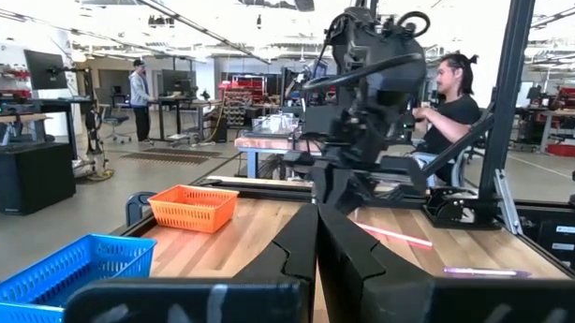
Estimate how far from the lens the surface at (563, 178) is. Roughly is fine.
Roughly 355 cm from the viewpoint.
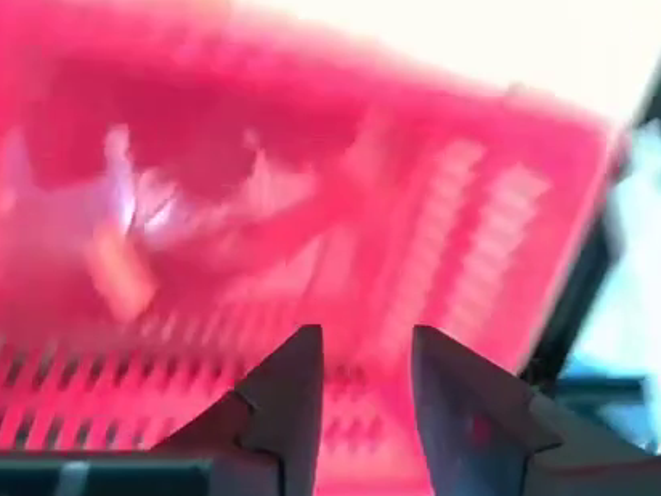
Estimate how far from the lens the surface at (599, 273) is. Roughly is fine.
Roughly 22 cm from the viewpoint.
